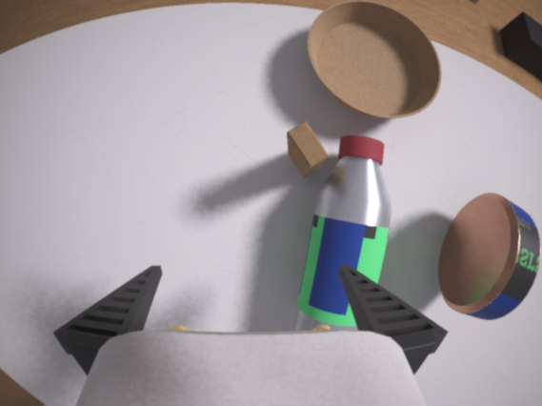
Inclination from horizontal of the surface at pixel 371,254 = 26°
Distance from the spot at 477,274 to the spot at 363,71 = 16.5 centimetres
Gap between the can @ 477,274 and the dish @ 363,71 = 7.2 centimetres
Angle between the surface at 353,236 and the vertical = 83°
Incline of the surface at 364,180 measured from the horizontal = 26°
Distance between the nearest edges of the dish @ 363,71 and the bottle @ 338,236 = 1.9 centimetres
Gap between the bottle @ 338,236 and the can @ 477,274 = 5.6 centimetres
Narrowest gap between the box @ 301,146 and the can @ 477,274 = 11.7 centimetres
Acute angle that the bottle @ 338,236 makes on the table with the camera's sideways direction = 82°
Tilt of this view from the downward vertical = 4°
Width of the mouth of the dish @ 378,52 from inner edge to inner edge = 10.0 centimetres
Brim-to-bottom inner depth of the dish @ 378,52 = 2.1 centimetres
